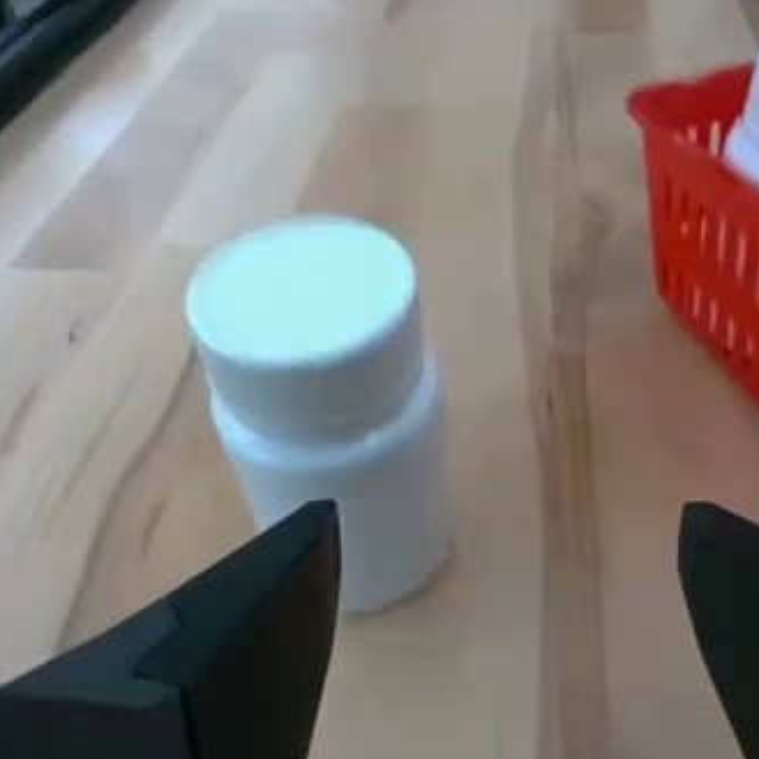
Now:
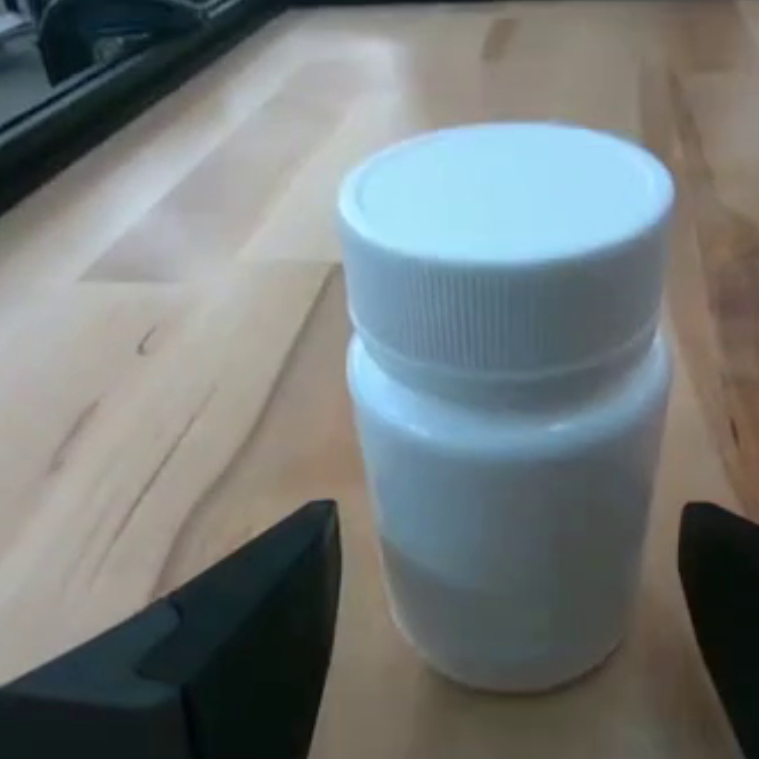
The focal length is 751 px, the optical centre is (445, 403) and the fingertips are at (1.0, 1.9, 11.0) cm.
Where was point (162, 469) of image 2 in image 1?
[95, 445]
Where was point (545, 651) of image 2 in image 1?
[381, 585]
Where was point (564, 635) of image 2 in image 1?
[390, 572]
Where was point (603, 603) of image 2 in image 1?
[417, 549]
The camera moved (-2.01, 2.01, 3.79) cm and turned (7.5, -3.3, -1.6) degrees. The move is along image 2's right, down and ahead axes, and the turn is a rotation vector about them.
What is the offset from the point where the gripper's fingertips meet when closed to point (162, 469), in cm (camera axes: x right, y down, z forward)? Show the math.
In image 1: (95, 445)
Lens distortion: small
Without the rotation = (95, 445) rotated by (-7.5, 3.3, 1.6) degrees = (139, 533)
Parallax in y = 533 - 469 = 64 px
Pixels from centre = 533 - 403 = 130 px
Depth = (focal length * move down - pixels from centre * move ahead) / parallax = (751 * 2.01 - 130 * 3.79) / 64 = (1509.51 - 492.7) / 64 = 1016.81 / 64 = 15.9 cm
Right of the camera = (x - centre x) * depth / focal length = (162 - 445) * 15.9 / 751 = -6.0 cm
Down from the camera = (y - centre y) * depth / focal length = (469 - 403) * 15.9 / 751 = 1.4 cm
From the fingertips = (right, down, depth) - fingertips = (-6.0, 1.4, 15.9) - (1.0, 1.9, 11.0) = (-7.0, -0.5, 4.9) cm
Is that point where the fingertips would close? no
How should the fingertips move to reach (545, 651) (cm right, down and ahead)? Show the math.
In image 1: (381, 585)
Lens distortion: small
Without the rotation = (381, 585) rotated by (-7.5, 3.3, 1.6) degrees = (416, 691)
Parallax in x = 416 - 545 = -129 px
Pixels from centre = 416 - 445 = -29 px
Depth = (focal length * move right - pixels from centre * move ahead) / parallax = (751 * (-2.01) - (-29) * 3.79) / (-129) = (-1509.51 - (-109.91)) / (-129) = -1399.6 / (-129) = 10.8 cm
Right of the camera = (x - centre x) * depth / focal length = (545 - 445) * 10.8 / 751 = 1.4 cm
Down from the camera = (y - centre y) * depth / focal length = (651 - 403) * 10.8 / 751 = 3.6 cm
From the fingertips = (right, down, depth) - fingertips = (1.4, 3.6, 10.8) - (1.0, 1.9, 11.0) = (0.4, 1.7, -0.2) cm
Is that point where the fingertips would close? maybe
